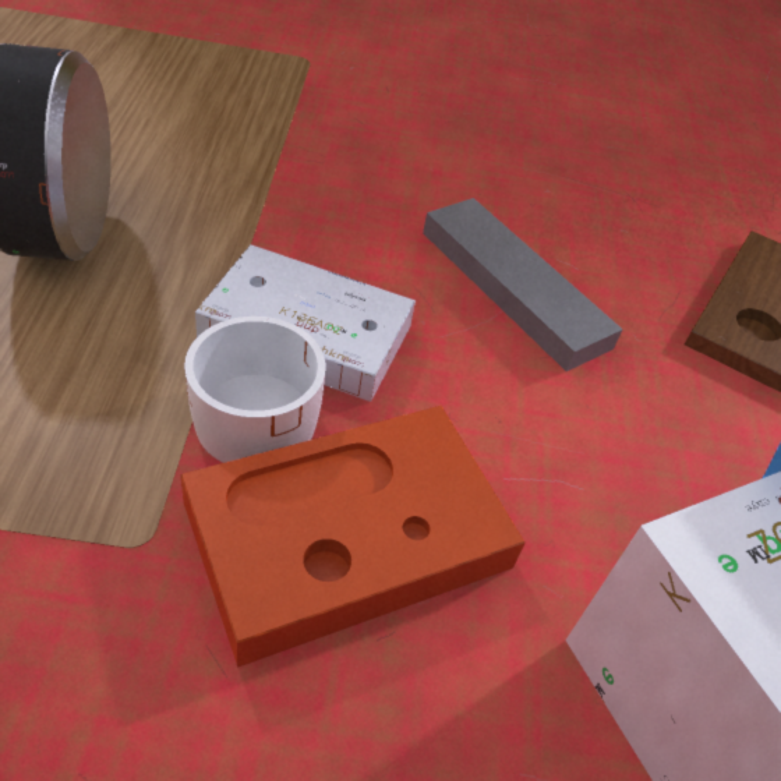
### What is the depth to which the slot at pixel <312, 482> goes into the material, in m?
0.004 metres

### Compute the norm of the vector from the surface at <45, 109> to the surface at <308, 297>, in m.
0.121 metres

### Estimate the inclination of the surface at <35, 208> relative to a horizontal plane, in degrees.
83 deg

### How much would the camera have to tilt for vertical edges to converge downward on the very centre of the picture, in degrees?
42 deg

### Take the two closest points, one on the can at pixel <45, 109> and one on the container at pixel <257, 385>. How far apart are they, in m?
0.077 metres

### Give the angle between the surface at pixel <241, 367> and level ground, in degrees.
84 deg

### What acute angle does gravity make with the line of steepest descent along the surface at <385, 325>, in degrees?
90 deg

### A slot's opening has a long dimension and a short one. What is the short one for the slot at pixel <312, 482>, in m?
0.022 metres

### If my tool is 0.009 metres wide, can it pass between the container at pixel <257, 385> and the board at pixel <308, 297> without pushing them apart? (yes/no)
no

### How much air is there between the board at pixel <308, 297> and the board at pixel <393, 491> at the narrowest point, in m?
0.023 metres

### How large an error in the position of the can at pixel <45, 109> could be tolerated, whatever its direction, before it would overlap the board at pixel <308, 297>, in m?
0.057 metres

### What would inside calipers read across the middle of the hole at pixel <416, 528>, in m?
0.009 metres

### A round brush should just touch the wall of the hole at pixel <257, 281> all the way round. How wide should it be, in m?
0.007 metres

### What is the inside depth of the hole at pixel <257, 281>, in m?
0.004 metres

